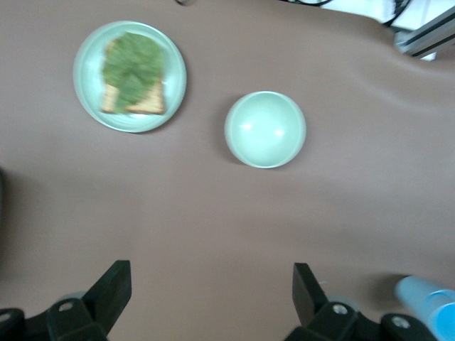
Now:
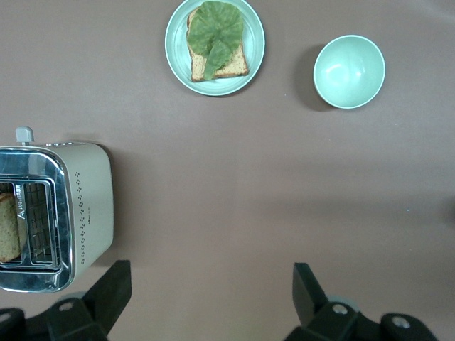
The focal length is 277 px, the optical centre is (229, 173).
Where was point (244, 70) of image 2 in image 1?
[160, 109]
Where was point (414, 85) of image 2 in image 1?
[338, 152]
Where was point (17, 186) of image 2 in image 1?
out of view
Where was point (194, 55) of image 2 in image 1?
[108, 86]
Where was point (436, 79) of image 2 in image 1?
[359, 149]
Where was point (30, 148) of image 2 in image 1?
out of view
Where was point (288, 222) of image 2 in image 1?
[191, 277]
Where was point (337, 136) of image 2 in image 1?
[252, 193]
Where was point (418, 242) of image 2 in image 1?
hidden
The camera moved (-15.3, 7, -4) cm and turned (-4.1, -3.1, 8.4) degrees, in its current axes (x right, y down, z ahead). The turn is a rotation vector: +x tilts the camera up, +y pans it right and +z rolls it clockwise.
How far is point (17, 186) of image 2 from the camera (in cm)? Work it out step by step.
Match in image 1: out of view, so can't triangulate
Depth ≈ 43.7 cm
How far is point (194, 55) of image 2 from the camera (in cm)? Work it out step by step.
Match in image 1: (108, 86)
Lens distortion: small
With the camera's turn undone = (108, 86) rotated by (4.1, 3.1, -8.4) degrees = (110, 84)
Parallax in x = 110 − 194 = -84 px
Pixels from centre = 110 − 229 = -119 px
Depth = (focal length × move right − pixels from centre × move ahead) ÷ parallax = (277 × (-15.3) − (-119) × (-4)) ÷ (-84) = (-4238.1 − 476) ÷ (-84) = -4714.1 ÷ (-84) = 56.1 cm
